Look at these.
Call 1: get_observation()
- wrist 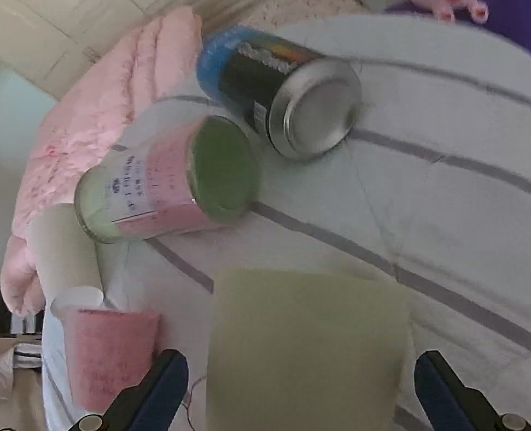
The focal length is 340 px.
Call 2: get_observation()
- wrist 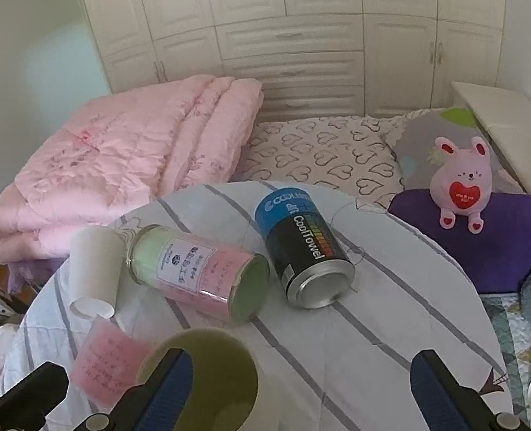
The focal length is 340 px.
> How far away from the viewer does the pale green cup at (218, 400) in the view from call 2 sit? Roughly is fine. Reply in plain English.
Seen from the camera, the pale green cup at (218, 400) in the view from call 2 lies at a depth of 0.23m.
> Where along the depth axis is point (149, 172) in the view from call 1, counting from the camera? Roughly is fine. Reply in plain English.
The range from the camera to point (149, 172) in the view from call 1 is 0.18m.
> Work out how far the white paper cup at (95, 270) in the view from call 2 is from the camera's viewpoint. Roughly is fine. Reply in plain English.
The white paper cup at (95, 270) in the view from call 2 appears at a camera distance of 0.32m.
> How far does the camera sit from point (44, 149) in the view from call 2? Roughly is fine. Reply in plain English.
The z-distance from the camera to point (44, 149) in the view from call 2 is 1.23m.
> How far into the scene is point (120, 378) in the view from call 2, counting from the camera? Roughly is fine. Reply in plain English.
Point (120, 378) in the view from call 2 is at a depth of 0.24m.
